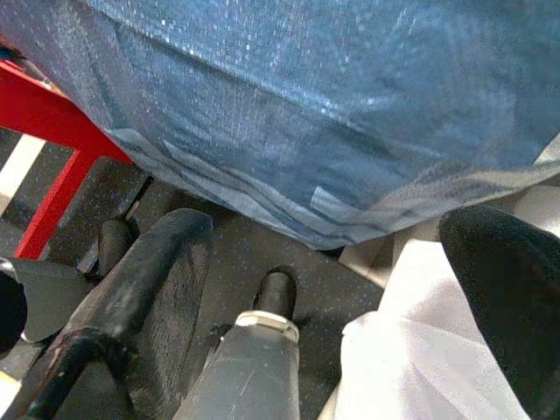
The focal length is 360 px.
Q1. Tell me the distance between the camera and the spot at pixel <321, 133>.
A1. 6.7 inches.

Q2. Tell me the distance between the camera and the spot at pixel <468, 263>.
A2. 3.5 inches.

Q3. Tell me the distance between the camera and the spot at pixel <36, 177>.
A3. 26.8 inches.

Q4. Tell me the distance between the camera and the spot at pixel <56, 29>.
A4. 8.8 inches.

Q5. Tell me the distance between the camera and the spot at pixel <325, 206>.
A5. 10.2 inches.

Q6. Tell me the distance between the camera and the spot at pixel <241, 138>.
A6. 8.3 inches.

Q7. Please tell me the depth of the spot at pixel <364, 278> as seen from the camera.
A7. 25.5 inches.

